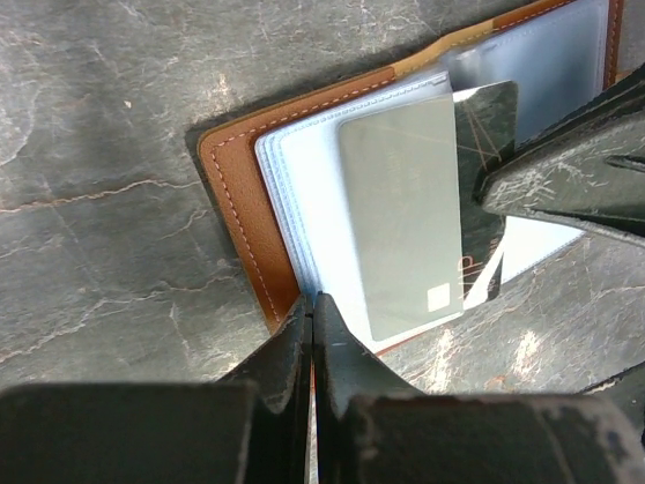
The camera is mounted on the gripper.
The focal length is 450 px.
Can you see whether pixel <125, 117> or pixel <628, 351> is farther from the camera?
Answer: Pixel <628, 351>
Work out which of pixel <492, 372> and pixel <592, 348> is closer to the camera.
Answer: Pixel <492, 372>
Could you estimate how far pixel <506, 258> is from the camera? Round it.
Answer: ~18 cm
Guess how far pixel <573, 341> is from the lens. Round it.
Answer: ~26 cm
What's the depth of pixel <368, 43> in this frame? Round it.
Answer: ~13 cm
